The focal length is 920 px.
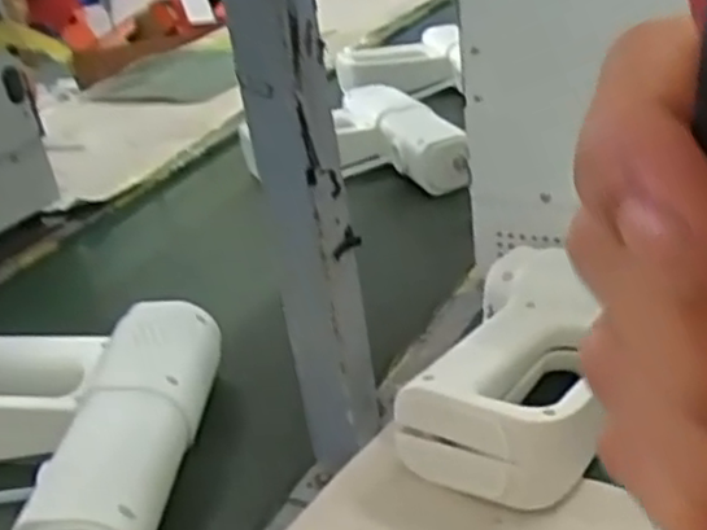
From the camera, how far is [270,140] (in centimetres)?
41.3

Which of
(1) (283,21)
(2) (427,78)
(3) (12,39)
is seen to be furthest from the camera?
(2) (427,78)

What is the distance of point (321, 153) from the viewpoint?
1.382 ft

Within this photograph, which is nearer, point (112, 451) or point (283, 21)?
point (283, 21)

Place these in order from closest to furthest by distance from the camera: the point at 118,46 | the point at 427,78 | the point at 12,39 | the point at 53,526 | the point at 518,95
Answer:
the point at 53,526, the point at 518,95, the point at 12,39, the point at 427,78, the point at 118,46

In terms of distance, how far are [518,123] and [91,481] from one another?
0.324 m

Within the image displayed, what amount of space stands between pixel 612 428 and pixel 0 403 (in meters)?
0.464

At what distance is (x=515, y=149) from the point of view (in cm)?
57.6

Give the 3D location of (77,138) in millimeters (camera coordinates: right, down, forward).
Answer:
(-331, -152, 1112)

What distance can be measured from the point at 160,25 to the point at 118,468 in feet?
5.818

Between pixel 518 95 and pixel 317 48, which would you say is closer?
pixel 317 48

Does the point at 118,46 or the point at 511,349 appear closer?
the point at 511,349

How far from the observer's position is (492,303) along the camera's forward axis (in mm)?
540

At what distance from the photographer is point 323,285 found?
44.7cm

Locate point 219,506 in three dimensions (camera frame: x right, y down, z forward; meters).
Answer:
(-0.075, 0.135, 0.508)

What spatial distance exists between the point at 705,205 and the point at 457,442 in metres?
0.341

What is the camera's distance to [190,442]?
1.705 feet

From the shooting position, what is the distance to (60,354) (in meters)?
0.593

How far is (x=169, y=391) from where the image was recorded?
1.721 feet

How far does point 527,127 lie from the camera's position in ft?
1.857

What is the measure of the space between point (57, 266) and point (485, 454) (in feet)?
1.813

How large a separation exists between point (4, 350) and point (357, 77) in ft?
2.106

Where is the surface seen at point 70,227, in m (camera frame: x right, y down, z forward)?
(-0.272, -0.036, 0.890)
